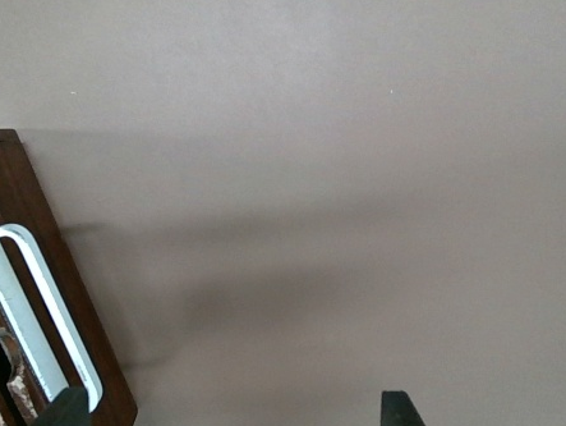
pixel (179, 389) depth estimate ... 0.593 meters.
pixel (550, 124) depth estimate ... 0.549 meters.
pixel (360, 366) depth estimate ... 0.601 meters.
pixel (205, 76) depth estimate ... 0.512 meters.
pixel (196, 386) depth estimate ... 0.593 meters.
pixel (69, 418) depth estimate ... 0.129 meters.
